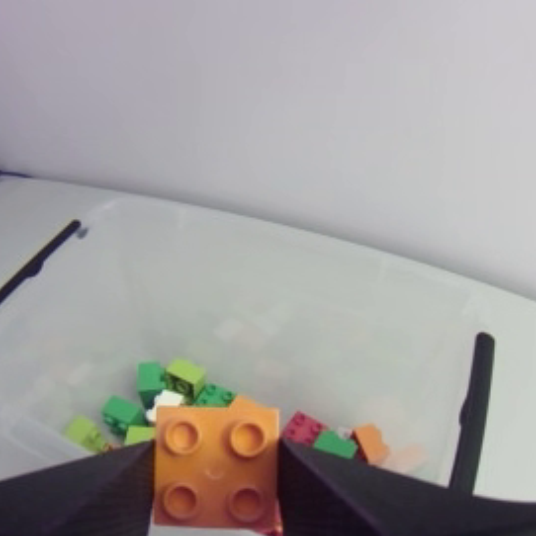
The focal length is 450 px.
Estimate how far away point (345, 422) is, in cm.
35.6
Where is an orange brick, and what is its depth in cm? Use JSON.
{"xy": [214, 459], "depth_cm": 10.2}
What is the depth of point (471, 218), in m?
0.455
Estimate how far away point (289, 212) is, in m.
0.581
